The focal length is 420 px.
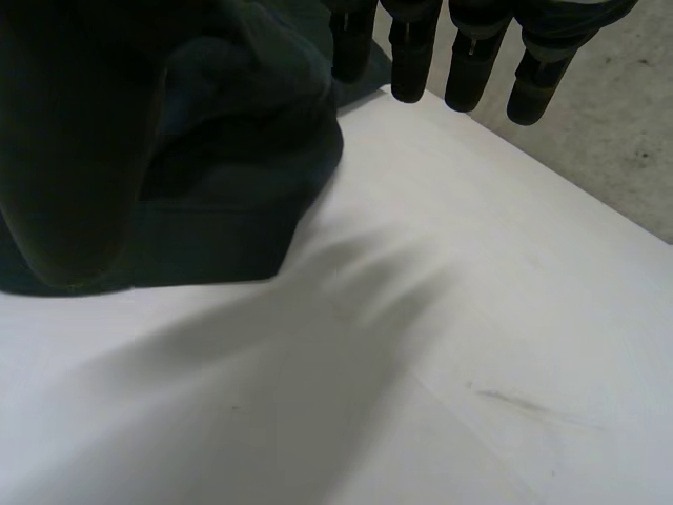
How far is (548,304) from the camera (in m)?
0.286

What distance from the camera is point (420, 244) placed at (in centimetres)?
28.7

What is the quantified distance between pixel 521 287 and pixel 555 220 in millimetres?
191

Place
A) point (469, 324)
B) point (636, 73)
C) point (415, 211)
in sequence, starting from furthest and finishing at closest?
point (636, 73) → point (415, 211) → point (469, 324)

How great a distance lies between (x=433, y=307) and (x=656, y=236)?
49.9 cm

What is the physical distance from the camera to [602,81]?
1.823ft

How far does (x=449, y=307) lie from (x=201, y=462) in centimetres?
15.9

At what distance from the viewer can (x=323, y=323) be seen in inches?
8.32

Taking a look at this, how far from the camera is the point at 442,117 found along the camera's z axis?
0.595 m

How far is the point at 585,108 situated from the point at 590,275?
0.343 m

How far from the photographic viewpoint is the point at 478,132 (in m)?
0.622

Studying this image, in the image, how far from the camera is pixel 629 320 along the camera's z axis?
31.8 cm

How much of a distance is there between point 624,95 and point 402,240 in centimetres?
47.1

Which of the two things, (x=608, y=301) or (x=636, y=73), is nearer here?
(x=608, y=301)

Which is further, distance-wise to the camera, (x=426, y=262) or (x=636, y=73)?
(x=636, y=73)

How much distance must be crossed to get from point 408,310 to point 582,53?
534mm

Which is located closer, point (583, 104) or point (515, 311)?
point (515, 311)

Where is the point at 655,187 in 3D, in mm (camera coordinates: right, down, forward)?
(433, -82, 550)

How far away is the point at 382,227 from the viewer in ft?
0.945

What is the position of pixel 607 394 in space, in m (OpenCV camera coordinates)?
(0.161, 0.085, 0.240)

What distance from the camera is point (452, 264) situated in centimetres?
28.2

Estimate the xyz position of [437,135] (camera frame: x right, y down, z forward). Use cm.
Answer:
(12.7, -13.8, 49.9)

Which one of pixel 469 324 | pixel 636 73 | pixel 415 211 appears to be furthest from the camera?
pixel 636 73
